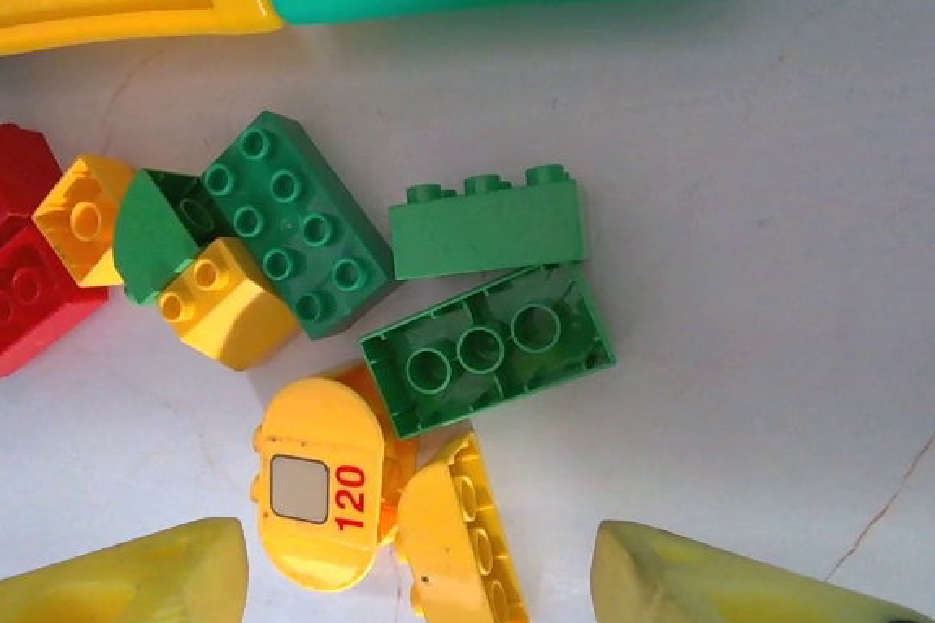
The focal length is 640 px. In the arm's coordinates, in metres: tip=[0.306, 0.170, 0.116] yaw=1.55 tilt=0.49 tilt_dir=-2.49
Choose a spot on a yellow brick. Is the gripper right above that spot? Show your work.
Yellow brick: pixel (221, 306)
Spot straight below the gripper: (528, 407)
Offset right in the image ~ -0.086 m
Offset up in the image ~ 0.029 m
Image right, in the arm's axes = (cos(yaw), sin(yaw)) = (cos(1.55), sin(1.55)) = (0.021, 1.000)
Image up, in the arm's axes = (-sin(yaw), cos(yaw)) = (-1.000, 0.021)
Move = offset right * image right + offset up * image up = -0.086 * (0.021, 1.000) + 0.029 * (-1.000, 0.021) = (-0.031, -0.085) m
New position = tip + move = (0.306, 0.170) + (-0.031, -0.085) = (0.275, 0.085) m
Distance to move = sqrt((-0.031)**2 + (-0.085)**2) = 0.090 m
Lined up (within 0.02 m)? 0.090 >= 0.02, so no
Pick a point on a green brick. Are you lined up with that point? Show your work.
Green brick: pixel (521, 334)
Spot straight below the gripper: (528, 407)
Offset right in the image ~ 0.002 m
Offset up in the image ~ 0.023 m
Image right, in the arm's axes = (cos(yaw), sin(yaw)) = (cos(1.55), sin(1.55)) = (0.021, 1.000)
Image up, in the arm's axes = (-sin(yaw), cos(yaw)) = (-1.000, 0.021)
Move = offset right * image right + offset up * image up = 0.002 * (0.021, 1.000) + 0.023 * (-1.000, 0.021) = (-0.023, 0.002) m
New position = tip + move = (0.306, 0.170) + (-0.023, 0.002) = (0.283, 0.172) m
Distance to move = sqrt((-0.023)**2 + 0.002**2) = 0.023 m
Lined up (within 0.02 m)? 0.023 >= 0.02, so no
